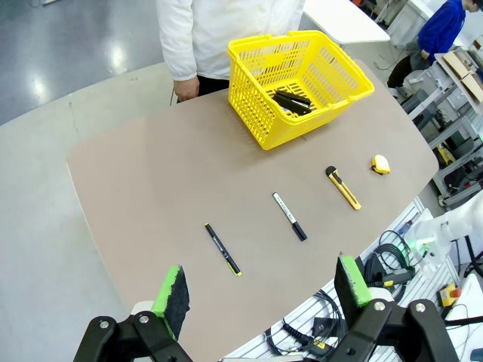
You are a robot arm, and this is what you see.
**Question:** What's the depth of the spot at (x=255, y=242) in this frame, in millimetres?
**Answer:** 611 mm

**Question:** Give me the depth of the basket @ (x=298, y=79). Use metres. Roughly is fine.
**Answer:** 0.84 m

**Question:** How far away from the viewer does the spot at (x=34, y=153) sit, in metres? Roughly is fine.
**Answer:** 1.39 m

